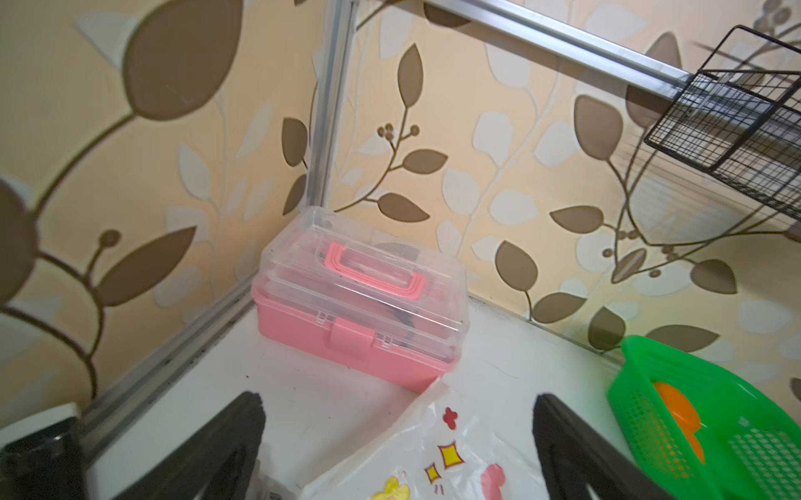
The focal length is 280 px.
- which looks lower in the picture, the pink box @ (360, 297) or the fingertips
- the fingertips
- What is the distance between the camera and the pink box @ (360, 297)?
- 12.6 in
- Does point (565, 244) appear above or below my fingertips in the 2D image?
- above
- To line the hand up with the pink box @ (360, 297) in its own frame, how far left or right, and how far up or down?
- 1.8 in to the left and 4.0 in down
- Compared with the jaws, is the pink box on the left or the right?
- left
